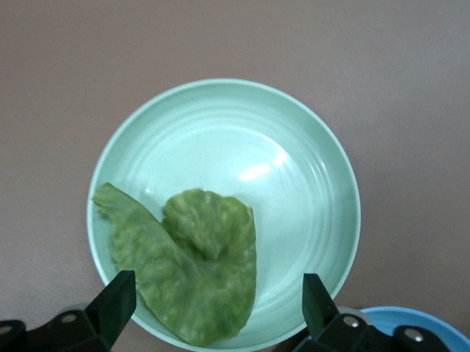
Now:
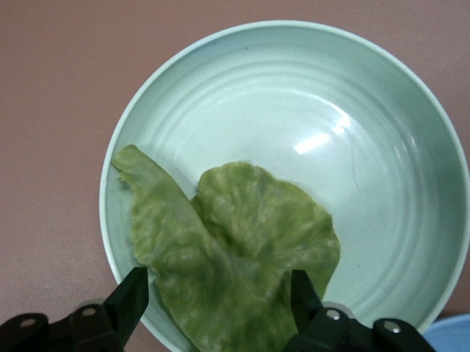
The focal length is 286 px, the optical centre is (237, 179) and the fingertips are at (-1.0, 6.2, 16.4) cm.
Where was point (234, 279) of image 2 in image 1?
[201, 279]
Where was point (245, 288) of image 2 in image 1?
[210, 284]
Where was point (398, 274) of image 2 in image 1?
[315, 267]
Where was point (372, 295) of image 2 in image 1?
[298, 283]
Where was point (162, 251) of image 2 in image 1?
[142, 265]
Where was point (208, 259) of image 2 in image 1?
[179, 266]
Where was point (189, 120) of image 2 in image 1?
[153, 157]
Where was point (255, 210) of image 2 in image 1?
[211, 223]
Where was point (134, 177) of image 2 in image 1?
[112, 208]
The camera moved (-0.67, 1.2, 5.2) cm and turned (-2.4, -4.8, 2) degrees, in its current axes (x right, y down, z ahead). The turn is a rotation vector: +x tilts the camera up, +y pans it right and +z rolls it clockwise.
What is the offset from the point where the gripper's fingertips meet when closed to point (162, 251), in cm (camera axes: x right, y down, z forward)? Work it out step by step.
Same point in image 1: (142, 265)
Lens distortion: small
With the camera's turn undone = (142, 265) rotated by (2.4, 4.8, -2) degrees = (172, 253)
Shift in x = 172 − 162 = 10 px
Pixels from centre = 172 − 237 = -65 px
Depth = (focal length × move right − pixels from centre × move ahead) / shift = (286 × (-0.67) − (-65) × 5.2) / 10 = (-191.62 − (-338)) / 10 = 146.38 / 10 = 14.6 cm
Right of the camera = (x − centre x) × depth / focal length = (162 − 237) × 14.6 / 286 = -3.8 cm
Down from the camera = (y − centre y) × depth / focal length = (251 − 179) × 14.6 / 286 = 3.7 cm
Offset = (right, down, depth) − fingertips = (-3.8, 3.7, 14.6) − (-1.0, 6.2, 16.4) = (-2.8, -2.5, -1.8) cm
Between the fingers? no
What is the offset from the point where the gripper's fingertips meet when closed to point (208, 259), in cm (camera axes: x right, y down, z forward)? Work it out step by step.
Same point in image 1: (179, 266)
Lens distortion: small
With the camera's turn undone = (179, 266) rotated by (2.4, 4.8, -2) degrees = (207, 254)
Shift in y = 254 − 259 = -5 px, too small to triangulate
Estimated depth ≈ 15.2 cm
Right of the camera = (x − centre x) × depth / focal length = (208 − 237) × 15.2 / 286 = -1.5 cm
Down from the camera = (y − centre y) × depth / focal length = (259 − 179) × 15.2 / 286 = 4.3 cm
Offset = (right, down, depth) − fingertips = (-1.5, 4.3, 15.2) − (-1.0, 6.2, 16.4) = (-0.5, -1.9, -1.2) cm
Between the fingers? no
